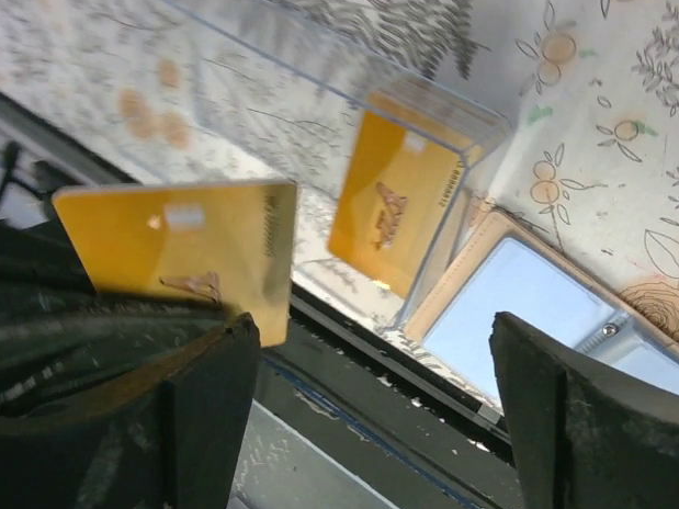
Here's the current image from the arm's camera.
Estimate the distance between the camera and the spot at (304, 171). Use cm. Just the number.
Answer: 29.0
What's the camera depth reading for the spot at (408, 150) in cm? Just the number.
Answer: 19.6
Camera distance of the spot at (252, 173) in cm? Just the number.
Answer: 31.7
